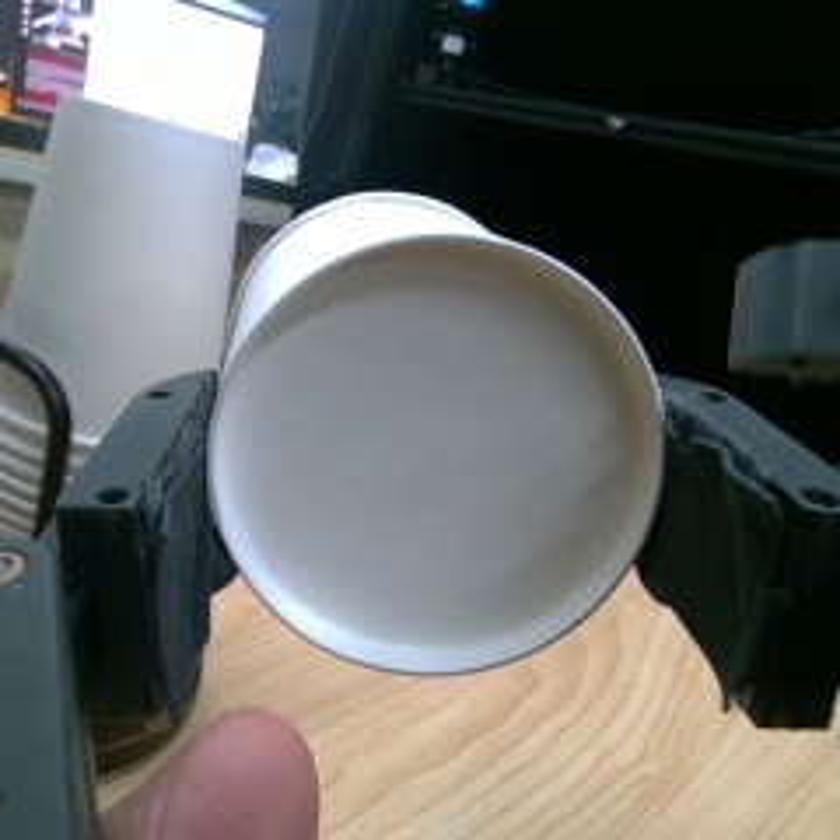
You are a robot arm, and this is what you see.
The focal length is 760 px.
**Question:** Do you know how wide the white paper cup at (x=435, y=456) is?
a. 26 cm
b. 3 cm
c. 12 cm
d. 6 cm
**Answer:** d. 6 cm

